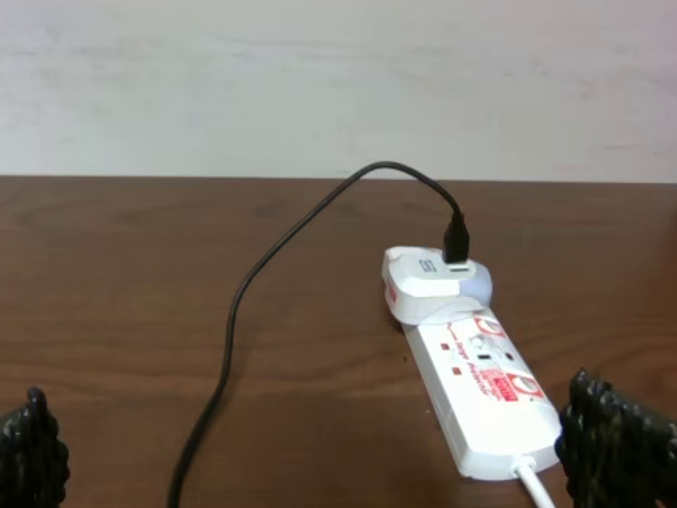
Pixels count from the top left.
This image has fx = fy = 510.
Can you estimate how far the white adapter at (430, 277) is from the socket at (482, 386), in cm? 7.8cm
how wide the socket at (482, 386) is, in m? 0.065m
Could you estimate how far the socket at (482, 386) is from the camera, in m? 0.296m
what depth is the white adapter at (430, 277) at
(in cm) 33.9cm
